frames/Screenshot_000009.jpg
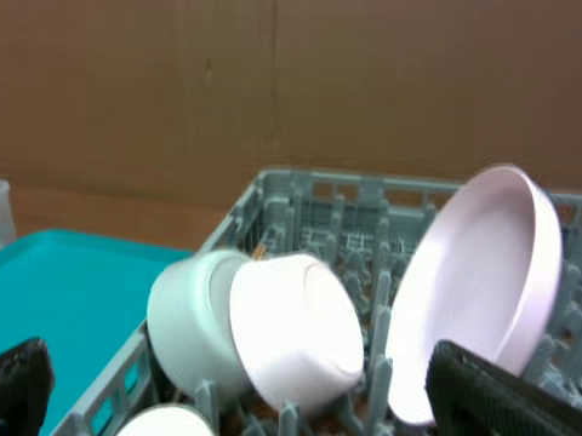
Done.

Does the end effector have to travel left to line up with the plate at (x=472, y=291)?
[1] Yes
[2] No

[2] No

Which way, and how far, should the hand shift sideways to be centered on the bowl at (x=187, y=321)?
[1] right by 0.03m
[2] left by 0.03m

[2] left by 0.03m

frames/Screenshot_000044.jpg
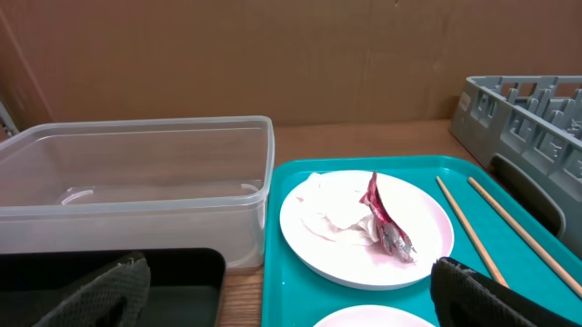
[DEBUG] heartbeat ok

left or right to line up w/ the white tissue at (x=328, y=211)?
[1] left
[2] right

[2] right

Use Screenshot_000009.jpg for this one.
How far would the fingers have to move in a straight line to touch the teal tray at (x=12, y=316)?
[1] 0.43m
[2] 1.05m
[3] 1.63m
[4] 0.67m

[1] 0.43m

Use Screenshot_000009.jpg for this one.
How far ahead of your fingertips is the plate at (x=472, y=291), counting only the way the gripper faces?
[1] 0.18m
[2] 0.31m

[1] 0.18m

